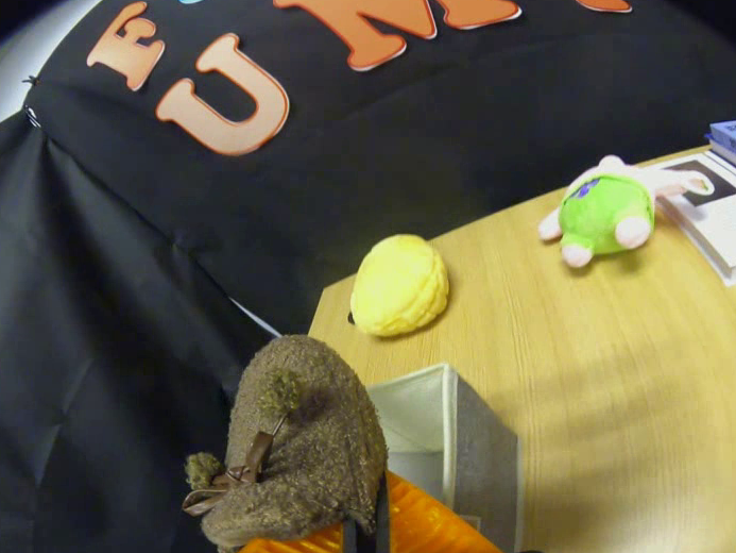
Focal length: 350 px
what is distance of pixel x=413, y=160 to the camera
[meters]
Approx. 0.660 m.

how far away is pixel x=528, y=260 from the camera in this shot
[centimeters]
Approx. 48.9 cm.

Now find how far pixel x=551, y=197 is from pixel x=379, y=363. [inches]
Approx. 18.3 in.

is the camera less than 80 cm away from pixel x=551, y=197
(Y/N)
Y.

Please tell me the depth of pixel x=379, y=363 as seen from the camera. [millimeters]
Approx. 517 mm.

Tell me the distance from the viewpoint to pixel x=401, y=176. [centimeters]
Approx. 69.0 cm.

